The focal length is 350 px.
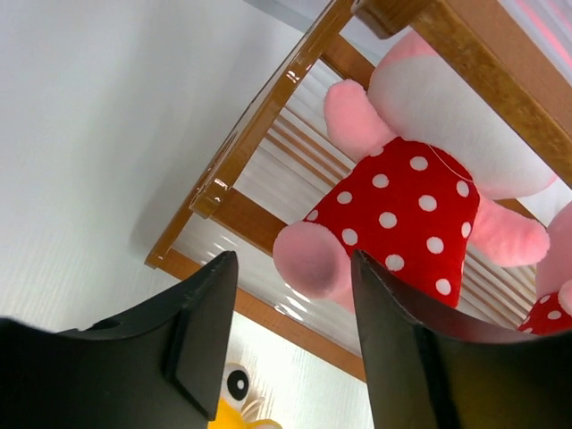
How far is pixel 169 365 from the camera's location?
72 millimetres

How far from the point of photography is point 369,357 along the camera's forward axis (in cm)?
11.4

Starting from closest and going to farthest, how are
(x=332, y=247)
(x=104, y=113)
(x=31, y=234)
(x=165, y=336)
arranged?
1. (x=165, y=336)
2. (x=332, y=247)
3. (x=31, y=234)
4. (x=104, y=113)

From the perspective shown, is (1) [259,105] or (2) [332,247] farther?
(1) [259,105]

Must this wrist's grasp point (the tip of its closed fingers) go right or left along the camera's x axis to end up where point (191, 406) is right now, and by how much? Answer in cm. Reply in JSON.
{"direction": "left", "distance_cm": 2.6}

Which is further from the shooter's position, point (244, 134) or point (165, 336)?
point (244, 134)

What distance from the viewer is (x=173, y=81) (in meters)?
0.334

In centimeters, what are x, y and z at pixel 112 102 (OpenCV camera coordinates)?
(-16.0, -10.1, 31.1)

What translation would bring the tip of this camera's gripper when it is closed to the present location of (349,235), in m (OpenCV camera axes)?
(0.026, -0.010, 0.014)

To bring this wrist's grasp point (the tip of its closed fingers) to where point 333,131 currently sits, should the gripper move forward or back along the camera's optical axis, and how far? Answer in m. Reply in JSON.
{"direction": "forward", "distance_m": 0.033}

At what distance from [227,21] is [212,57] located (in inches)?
1.82

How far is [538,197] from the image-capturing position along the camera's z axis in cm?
52.4

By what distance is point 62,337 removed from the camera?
42mm

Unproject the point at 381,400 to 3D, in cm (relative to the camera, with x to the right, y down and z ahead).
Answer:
(2.6, 5.3, 9.8)

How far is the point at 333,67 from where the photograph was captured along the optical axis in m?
0.223

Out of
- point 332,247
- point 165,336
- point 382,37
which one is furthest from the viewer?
point 332,247

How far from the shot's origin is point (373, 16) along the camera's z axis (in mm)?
87

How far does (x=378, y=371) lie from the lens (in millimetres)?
101

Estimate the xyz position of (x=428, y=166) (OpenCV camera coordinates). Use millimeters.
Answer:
(65, -23, 165)

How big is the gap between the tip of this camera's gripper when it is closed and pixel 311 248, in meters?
0.011

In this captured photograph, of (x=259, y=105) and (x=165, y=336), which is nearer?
(x=165, y=336)

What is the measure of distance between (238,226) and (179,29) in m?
0.255

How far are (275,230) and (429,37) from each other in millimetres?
133

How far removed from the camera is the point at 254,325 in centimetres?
34.5

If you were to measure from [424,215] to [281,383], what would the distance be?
266 millimetres

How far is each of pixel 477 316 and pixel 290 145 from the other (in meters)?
0.324

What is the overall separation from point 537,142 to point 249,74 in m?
0.321
